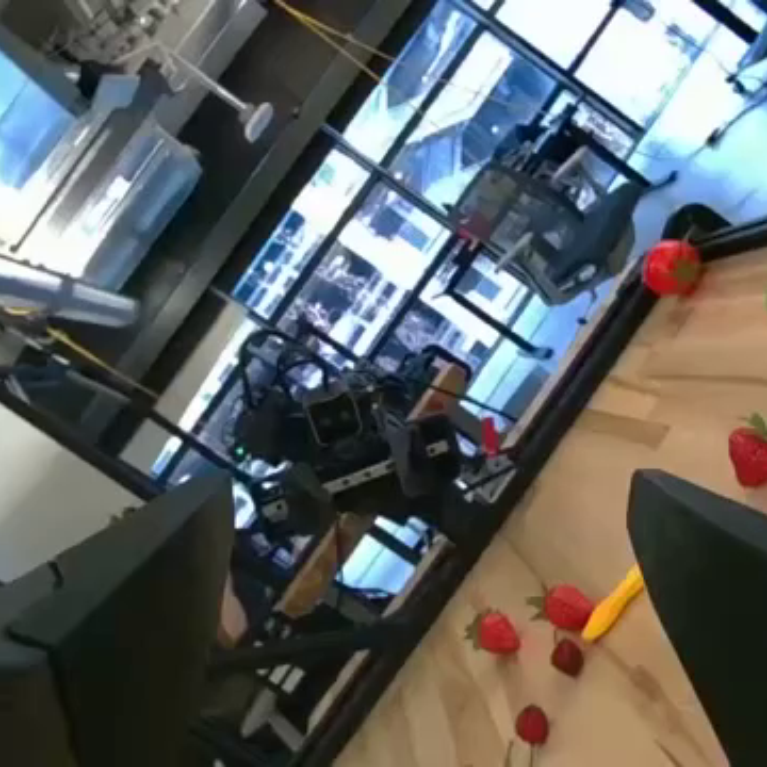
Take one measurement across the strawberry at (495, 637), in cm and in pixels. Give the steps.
Real size ≈ 4.0 cm
Opposite edges: (475, 617), (511, 653)
Size in pixels = √((511 - 475)² + (653 - 617)²) = 51 px
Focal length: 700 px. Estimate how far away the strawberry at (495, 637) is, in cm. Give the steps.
Depth = focal length · real size / size in pixels = 700 · 4.0 / 51 = 54.9 cm
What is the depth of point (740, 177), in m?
3.598
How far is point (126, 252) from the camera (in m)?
3.630
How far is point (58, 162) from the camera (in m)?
3.452
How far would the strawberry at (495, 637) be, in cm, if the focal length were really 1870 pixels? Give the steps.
Depth = focal length · real size / size in pixels = 1870 · 4.0 / 51 = 146.7 cm
